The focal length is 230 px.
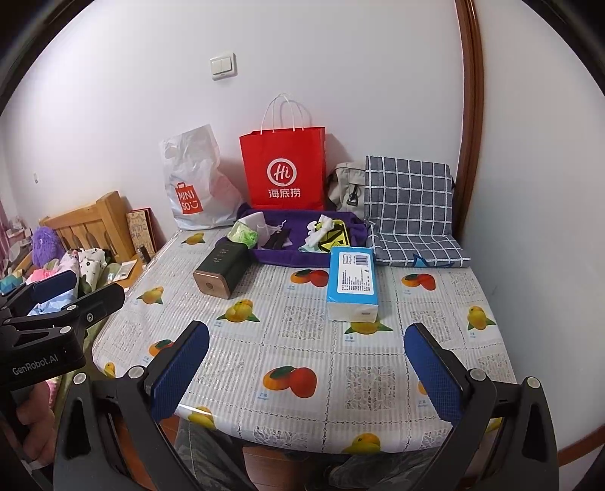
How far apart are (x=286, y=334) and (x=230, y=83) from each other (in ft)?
2.46

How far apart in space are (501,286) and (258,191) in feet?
2.55

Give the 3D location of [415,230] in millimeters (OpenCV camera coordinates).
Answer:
(303, -73, 603)

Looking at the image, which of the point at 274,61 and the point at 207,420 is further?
the point at 274,61

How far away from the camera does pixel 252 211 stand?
707 millimetres

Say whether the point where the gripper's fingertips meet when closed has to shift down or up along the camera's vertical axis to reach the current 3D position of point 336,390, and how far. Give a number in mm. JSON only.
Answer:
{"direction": "down", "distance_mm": 165}

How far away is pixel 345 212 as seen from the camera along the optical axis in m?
0.66

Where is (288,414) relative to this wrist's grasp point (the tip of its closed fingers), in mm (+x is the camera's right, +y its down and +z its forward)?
(-28, 192, 151)

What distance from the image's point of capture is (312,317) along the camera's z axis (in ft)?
1.41

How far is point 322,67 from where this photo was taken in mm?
529

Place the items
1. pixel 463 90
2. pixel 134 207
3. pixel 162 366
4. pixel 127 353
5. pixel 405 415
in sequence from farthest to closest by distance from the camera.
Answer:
pixel 134 207 > pixel 463 90 > pixel 127 353 > pixel 405 415 > pixel 162 366

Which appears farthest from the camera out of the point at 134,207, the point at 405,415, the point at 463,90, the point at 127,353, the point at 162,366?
the point at 134,207

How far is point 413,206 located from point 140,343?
74.4cm

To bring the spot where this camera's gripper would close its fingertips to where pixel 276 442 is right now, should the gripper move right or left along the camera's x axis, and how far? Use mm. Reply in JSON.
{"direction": "left", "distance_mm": 45}

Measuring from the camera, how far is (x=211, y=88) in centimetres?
57.8

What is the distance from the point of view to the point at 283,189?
66.1 cm

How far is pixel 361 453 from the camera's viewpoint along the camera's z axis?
0.769ft

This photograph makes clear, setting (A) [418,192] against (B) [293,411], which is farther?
(A) [418,192]

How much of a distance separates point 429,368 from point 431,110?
78.5cm

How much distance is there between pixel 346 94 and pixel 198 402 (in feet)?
2.73

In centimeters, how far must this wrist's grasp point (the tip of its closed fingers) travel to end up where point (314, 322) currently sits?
29.9

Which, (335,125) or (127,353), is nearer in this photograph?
(127,353)

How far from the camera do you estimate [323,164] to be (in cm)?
61.9

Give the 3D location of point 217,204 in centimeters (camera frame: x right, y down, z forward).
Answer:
(-26.4, -15.5, 63.5)

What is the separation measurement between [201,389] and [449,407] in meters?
0.37

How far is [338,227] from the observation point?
0.57 m

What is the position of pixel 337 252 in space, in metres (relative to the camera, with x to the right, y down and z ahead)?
(0.062, -0.010, 0.482)
